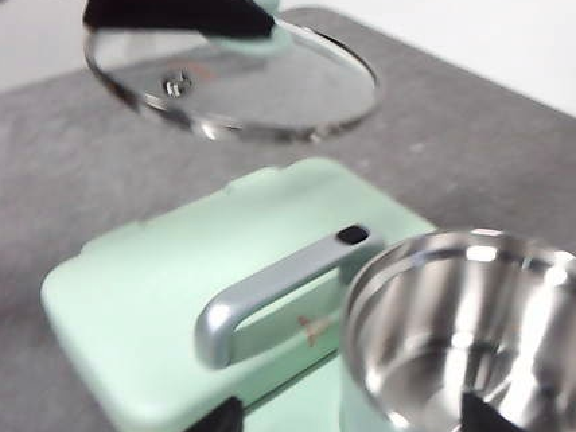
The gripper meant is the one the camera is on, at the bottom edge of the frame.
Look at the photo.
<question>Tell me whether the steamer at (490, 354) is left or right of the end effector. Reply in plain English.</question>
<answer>To line up with the steamer at (490, 354), the gripper must shift right.</answer>
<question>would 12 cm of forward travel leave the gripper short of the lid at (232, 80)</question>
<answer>yes</answer>
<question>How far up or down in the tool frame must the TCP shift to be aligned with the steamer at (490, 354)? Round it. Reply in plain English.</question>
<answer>The TCP, moving up or down in the tool frame to center on the steamer at (490, 354), needs to go 12 cm down.</answer>
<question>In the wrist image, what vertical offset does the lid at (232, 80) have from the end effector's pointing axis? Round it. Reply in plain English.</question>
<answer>From the hand camera's perspective, the lid at (232, 80) is offset from the gripper centerline by 5 cm up.</answer>
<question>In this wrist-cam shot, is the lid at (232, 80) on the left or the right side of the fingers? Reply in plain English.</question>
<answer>Relative to the gripper, the lid at (232, 80) is on the left.</answer>
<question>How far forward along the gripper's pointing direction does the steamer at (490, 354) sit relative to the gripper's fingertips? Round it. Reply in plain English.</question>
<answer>The forward distance from the fingertips along the approach axis to the steamer at (490, 354) is 23 cm.</answer>
